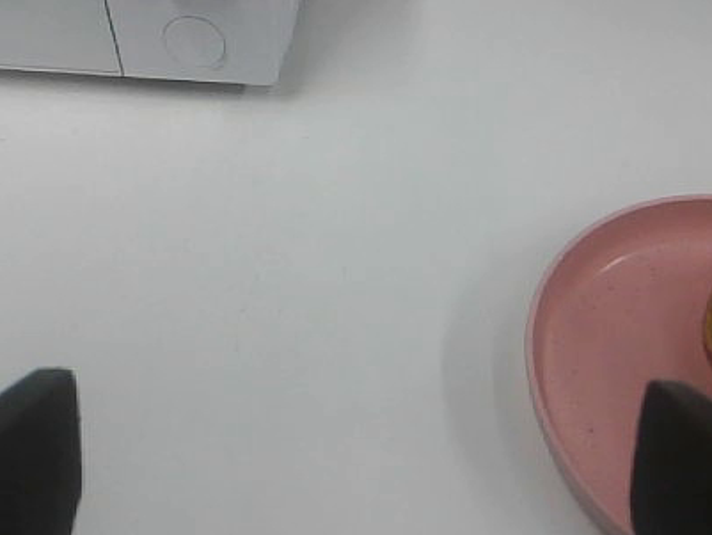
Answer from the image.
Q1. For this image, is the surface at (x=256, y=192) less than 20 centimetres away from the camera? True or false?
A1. false

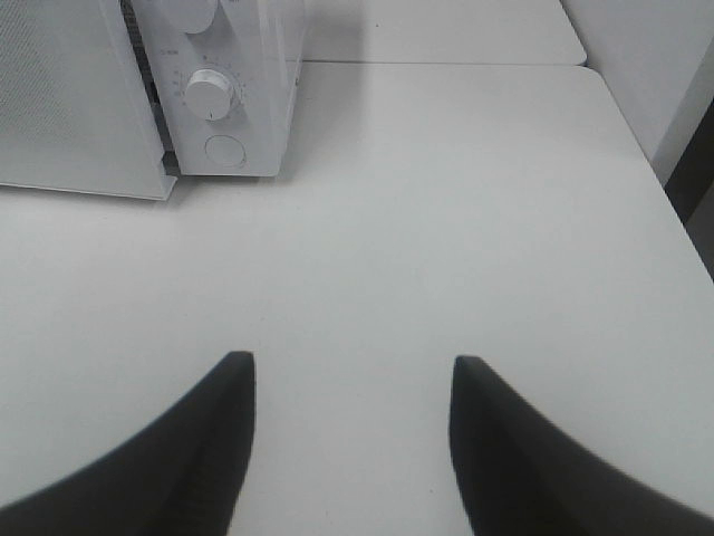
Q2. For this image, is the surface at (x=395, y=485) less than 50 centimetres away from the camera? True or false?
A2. true

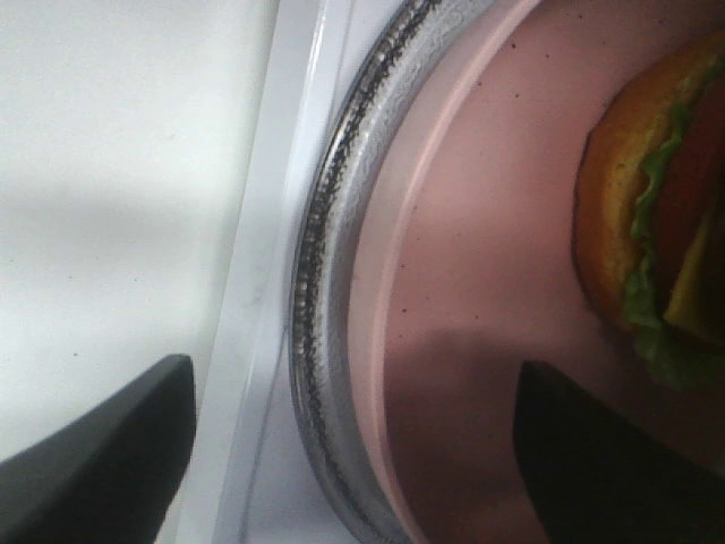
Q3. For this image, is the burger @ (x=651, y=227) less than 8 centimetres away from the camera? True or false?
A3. false

